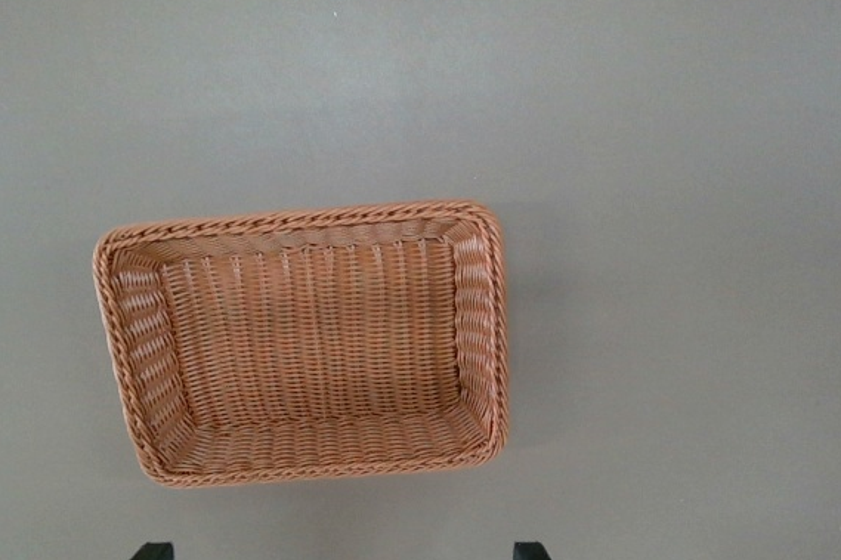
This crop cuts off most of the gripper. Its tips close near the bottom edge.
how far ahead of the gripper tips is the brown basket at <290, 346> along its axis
15.5 inches

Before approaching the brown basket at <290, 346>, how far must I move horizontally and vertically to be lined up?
left: 3.1 inches, up: 0.8 inches

